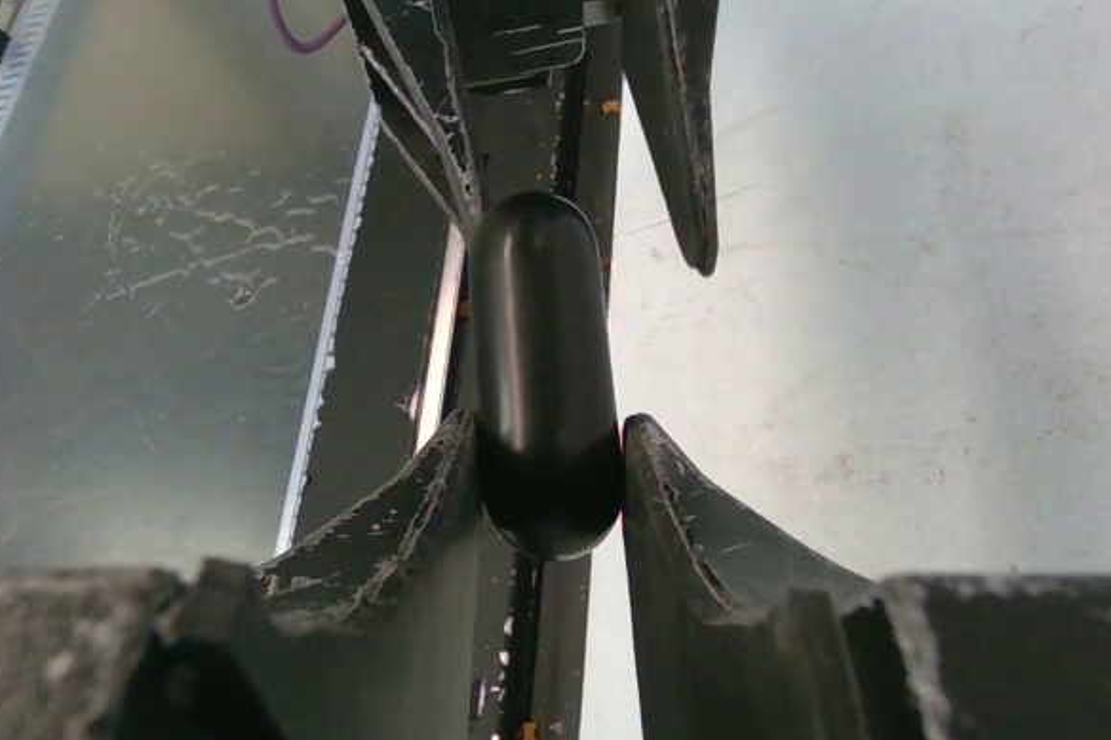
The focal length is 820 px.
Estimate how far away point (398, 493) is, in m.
0.104
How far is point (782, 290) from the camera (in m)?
0.384
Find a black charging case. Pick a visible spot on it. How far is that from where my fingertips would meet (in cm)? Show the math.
Where the fingertips would meet: at (552, 432), depth ≈ 14.9 cm
Black charging case: at (543, 314), depth ≈ 13.6 cm
Ahead = object depth - fingertip depth = 13.6 - 14.9 = -1.3 cm
Right of the fingertips ≈ -0.1 cm
Down from the fingertips ≈ -2.1 cm
Total distance = sqrt(ahead^2 + right^2 + down^2) = sqrt((-1.3)^2 + (-0.1)^2 + (-2.1)^2) = 2.5 cm
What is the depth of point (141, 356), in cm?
48.8
